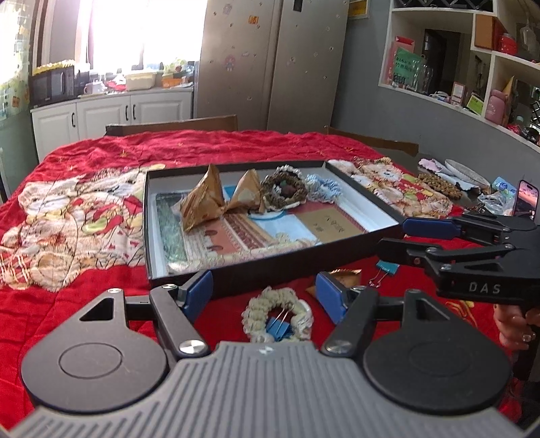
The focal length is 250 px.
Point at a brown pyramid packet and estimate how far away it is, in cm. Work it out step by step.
Position in the image: (203, 204)
Edges: (190, 191), (221, 214)
Size in pixels = √((221 - 190)² + (214 - 191)²) = 39 px
Physical size ≈ 4.8 cm
Depth = focal length · physical size / size in pixels = 250 · 4.8 / 39 = 30.8 cm
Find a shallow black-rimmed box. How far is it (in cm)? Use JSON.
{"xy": [186, 177], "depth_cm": 36.4}
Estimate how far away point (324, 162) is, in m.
0.460
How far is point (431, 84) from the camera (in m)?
1.027
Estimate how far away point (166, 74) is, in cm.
160.2
